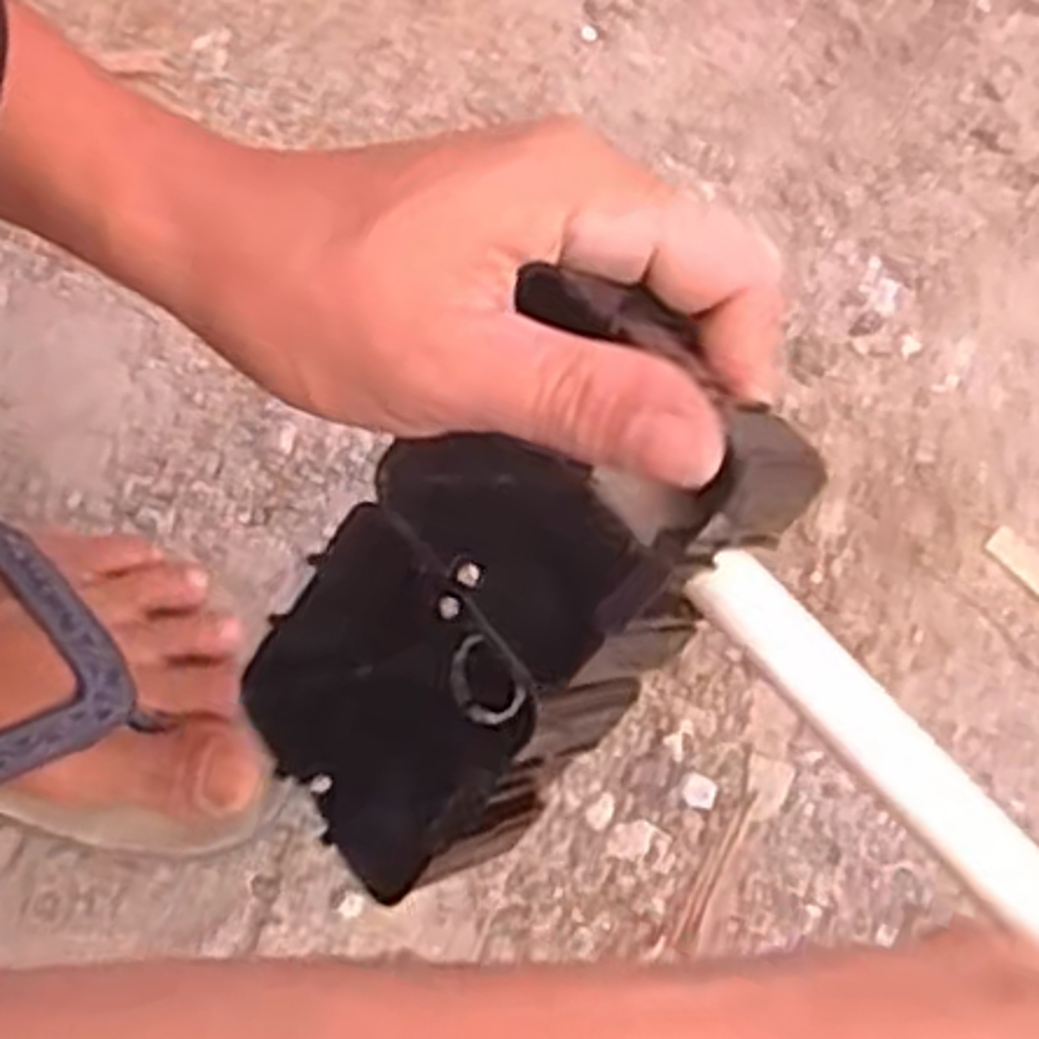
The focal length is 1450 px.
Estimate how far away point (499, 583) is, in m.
0.30
